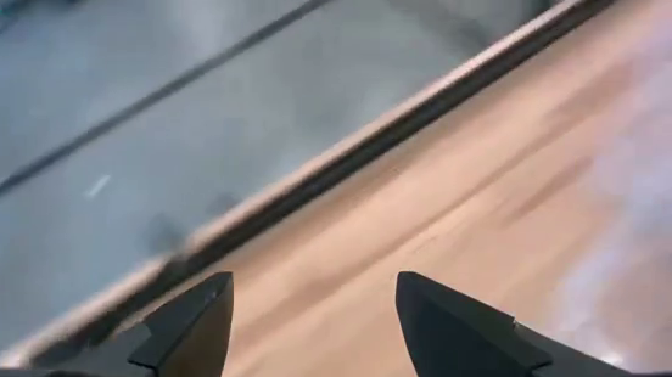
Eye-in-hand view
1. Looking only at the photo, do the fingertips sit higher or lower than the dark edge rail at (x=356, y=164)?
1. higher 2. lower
2
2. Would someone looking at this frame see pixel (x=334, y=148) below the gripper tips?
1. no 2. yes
1
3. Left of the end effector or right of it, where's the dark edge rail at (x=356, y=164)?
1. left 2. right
2
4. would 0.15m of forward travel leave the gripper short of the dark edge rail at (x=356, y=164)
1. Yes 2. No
1
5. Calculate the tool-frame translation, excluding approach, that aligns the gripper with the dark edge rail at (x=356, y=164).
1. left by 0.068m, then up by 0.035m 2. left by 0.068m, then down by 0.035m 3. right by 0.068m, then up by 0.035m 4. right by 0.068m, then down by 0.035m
4
